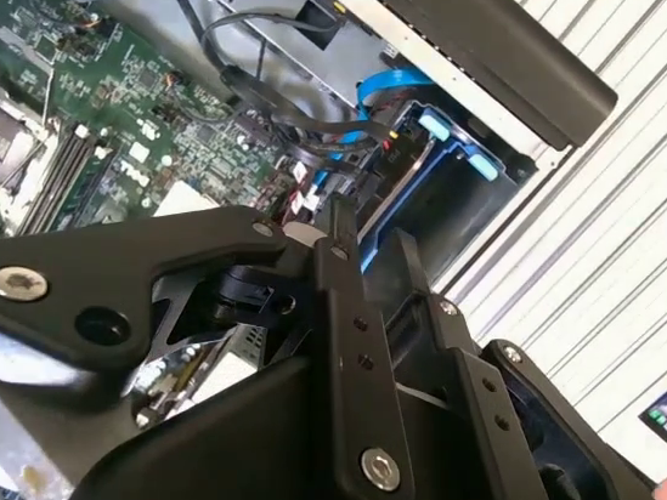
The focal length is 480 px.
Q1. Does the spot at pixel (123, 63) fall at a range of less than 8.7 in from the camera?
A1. No.

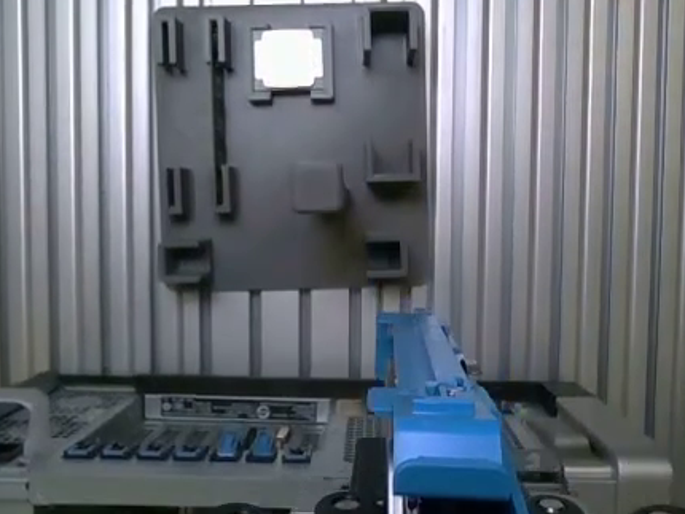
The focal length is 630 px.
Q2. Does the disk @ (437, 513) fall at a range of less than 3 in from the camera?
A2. No.

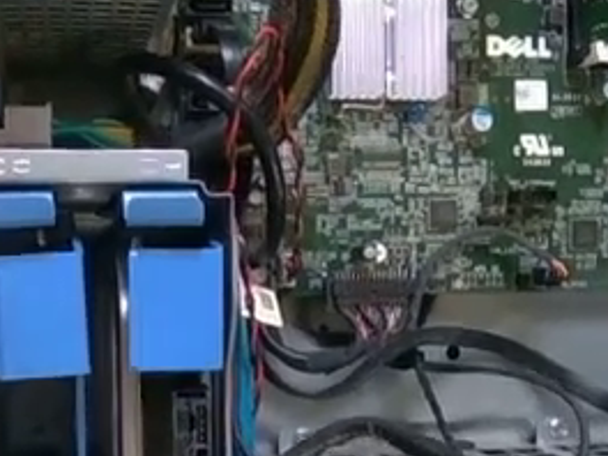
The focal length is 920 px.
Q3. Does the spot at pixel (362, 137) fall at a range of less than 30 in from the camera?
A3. Yes.

